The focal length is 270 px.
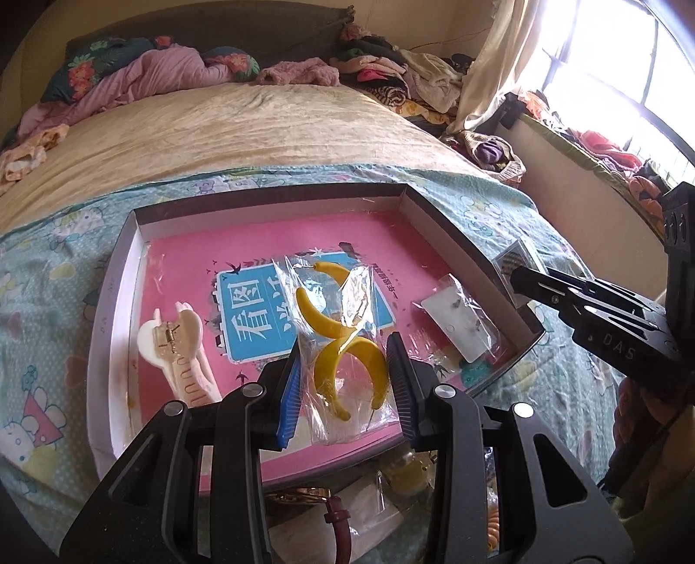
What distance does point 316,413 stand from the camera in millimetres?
96

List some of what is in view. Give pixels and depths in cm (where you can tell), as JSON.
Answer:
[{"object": "open box", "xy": [269, 204], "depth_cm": 24.3}, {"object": "bagged white earring card", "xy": [461, 321], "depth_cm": 19.2}, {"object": "maroon strap", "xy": [337, 527]}]

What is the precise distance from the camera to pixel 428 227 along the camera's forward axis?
0.280m

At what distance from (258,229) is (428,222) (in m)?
0.177

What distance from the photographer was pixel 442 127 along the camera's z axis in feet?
4.658

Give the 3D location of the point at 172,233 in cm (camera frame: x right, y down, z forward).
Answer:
(-16.3, -4.1, 21.0)

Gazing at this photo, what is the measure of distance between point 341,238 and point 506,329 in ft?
0.576

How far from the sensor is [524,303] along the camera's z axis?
157mm

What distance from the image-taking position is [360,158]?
435 mm

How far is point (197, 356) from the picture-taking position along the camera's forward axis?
124mm

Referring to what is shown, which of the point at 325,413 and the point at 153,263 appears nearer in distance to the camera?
the point at 325,413

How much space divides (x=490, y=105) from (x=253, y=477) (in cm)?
186.8

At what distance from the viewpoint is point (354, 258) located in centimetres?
23.5

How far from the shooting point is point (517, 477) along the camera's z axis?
4.3 cm

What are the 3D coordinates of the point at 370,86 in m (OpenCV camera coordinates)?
(0.134, -1.082, 1.242)

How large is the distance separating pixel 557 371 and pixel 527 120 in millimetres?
1839

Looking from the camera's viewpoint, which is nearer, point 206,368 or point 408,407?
point 408,407

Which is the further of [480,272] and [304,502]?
[480,272]
